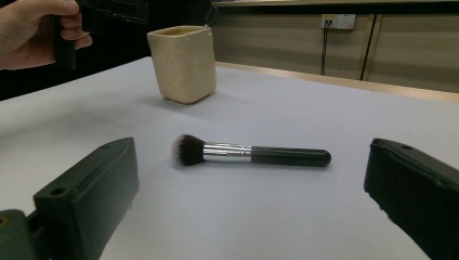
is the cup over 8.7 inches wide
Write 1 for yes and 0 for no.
0

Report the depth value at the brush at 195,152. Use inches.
9.8 inches.

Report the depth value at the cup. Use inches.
13.1 inches.

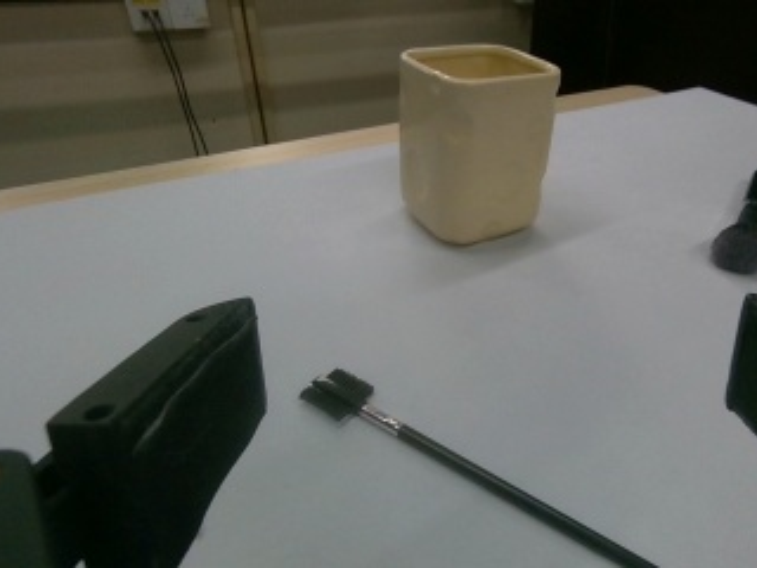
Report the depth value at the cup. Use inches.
10.8 inches.

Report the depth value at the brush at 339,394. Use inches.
9.1 inches.

